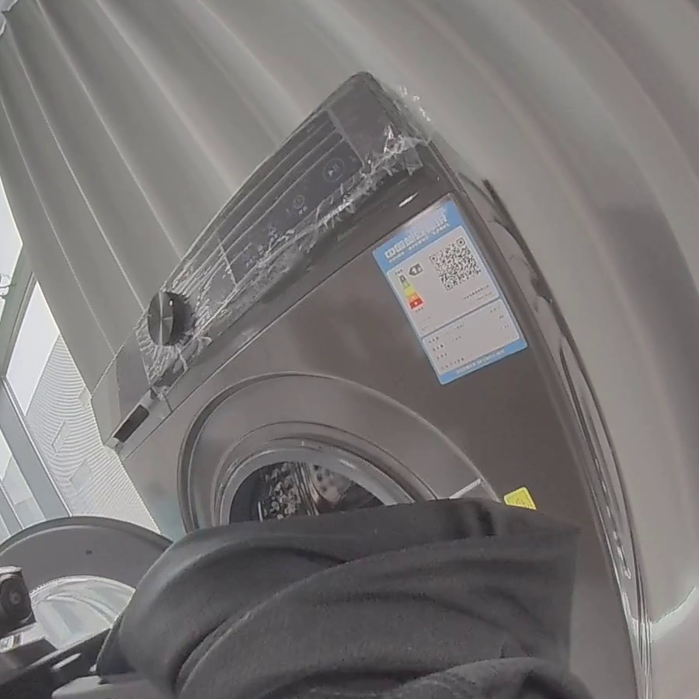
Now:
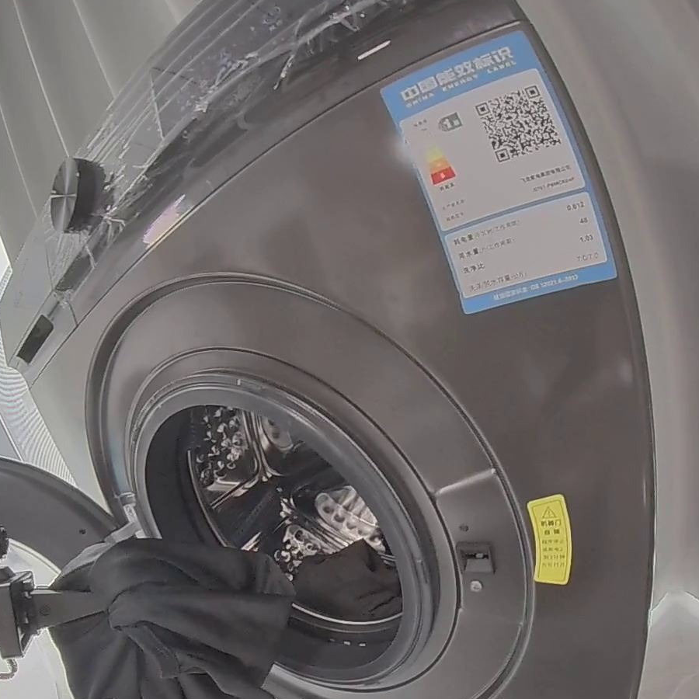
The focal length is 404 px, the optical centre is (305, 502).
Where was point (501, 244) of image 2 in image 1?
[455, 339]
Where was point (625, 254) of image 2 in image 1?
[539, 325]
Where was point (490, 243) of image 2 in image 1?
[449, 340]
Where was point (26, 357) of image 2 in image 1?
[122, 438]
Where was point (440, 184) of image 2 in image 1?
[415, 308]
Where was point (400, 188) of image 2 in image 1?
[391, 312]
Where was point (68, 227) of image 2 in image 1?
[167, 341]
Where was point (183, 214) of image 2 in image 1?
[253, 336]
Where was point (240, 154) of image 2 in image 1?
[289, 295]
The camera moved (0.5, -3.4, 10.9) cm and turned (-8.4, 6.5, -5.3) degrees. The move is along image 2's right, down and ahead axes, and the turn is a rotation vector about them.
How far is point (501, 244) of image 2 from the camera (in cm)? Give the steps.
Match in image 1: (455, 339)
Lens distortion: too large to triangulate
Estimated depth: about 13.9 cm
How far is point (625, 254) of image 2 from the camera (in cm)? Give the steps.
Match in image 1: (539, 325)
Lens distortion: too large to triangulate
Estimated depth: about 11.7 cm
